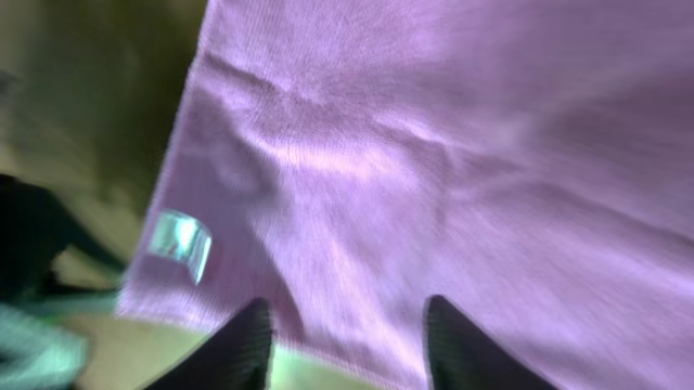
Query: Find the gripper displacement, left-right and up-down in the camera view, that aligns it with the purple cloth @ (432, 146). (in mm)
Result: 43 mm to the right and 20 mm up
